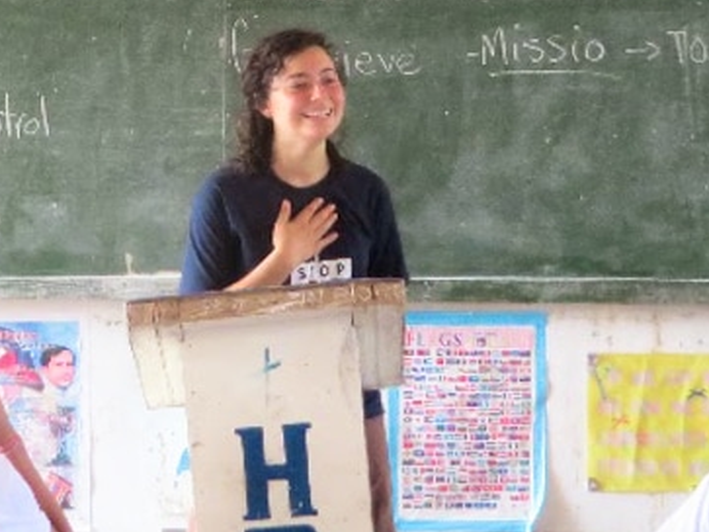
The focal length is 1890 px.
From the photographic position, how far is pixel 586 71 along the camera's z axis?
14.5 feet

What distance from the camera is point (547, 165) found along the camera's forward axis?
4436 millimetres

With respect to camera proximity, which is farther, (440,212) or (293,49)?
(440,212)

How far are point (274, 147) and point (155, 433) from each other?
4.57 ft

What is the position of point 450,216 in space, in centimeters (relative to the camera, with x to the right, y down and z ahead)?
(22, -12, 443)

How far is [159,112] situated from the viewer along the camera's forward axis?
4.38 m

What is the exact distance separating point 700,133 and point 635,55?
9.3 inches

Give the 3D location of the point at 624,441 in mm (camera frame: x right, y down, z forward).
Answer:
(637, 414, 4541)

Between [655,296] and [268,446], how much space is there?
232 cm

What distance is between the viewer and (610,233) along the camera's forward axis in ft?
14.6

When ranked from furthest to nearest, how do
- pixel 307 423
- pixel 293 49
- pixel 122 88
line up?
pixel 122 88 → pixel 293 49 → pixel 307 423

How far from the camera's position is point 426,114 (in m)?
4.42

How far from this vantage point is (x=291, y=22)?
4402mm

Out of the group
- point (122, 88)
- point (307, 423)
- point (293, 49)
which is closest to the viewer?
point (307, 423)

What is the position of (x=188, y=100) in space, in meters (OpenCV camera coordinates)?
(-0.39, -0.38, 4.39)

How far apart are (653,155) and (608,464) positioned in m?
0.74

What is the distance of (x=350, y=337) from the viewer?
7.49 ft

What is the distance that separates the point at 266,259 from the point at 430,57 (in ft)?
4.82

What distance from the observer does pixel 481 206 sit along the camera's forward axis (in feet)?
14.5

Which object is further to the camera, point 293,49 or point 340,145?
point 340,145

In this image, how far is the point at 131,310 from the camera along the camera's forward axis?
2215mm

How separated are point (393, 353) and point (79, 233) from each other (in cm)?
209
